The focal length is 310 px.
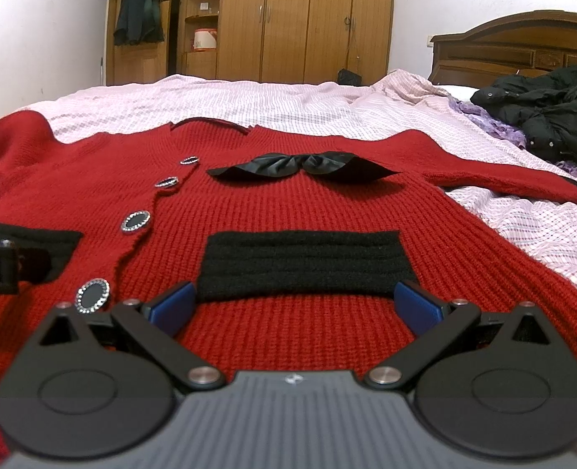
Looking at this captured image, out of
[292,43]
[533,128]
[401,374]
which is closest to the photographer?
[401,374]

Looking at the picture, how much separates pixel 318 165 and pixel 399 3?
2937 millimetres

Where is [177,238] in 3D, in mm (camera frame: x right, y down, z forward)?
(-67, 3, 180)

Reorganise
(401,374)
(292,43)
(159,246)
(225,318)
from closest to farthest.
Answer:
(401,374) → (225,318) → (159,246) → (292,43)

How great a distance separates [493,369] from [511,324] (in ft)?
0.08

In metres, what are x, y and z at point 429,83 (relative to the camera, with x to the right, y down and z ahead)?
(0.527, -0.556, 0.973)

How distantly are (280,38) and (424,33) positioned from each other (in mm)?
1246

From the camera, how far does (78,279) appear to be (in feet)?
0.45

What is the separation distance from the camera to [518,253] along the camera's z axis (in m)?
0.14

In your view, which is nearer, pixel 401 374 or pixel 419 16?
pixel 401 374

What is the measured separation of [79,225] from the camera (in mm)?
186

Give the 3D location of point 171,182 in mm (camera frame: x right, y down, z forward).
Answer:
(-98, -42, 244)

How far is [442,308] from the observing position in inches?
3.79

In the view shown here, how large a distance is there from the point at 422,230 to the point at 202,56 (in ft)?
9.68

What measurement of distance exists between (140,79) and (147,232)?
3.30 m

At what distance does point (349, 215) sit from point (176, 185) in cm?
14.4

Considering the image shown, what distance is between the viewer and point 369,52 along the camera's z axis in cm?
247.9

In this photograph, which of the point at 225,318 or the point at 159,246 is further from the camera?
the point at 159,246

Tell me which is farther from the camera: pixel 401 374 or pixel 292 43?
pixel 292 43

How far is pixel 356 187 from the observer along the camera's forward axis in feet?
0.86

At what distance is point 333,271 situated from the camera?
166 mm

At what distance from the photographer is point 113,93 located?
995 millimetres

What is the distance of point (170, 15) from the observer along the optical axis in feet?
7.87
